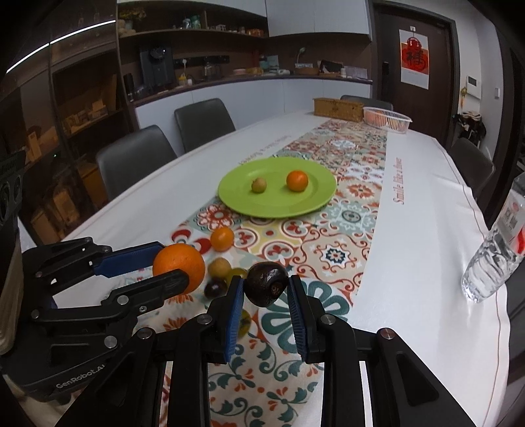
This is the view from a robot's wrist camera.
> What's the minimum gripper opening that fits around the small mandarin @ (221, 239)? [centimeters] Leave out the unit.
3.2
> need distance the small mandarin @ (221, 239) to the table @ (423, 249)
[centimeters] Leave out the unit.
29.8
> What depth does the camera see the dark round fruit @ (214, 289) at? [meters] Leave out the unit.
0.204
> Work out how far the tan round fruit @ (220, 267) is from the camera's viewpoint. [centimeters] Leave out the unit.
22.3
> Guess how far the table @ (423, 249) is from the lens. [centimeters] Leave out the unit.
23.8
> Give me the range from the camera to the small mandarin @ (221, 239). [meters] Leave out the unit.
0.261
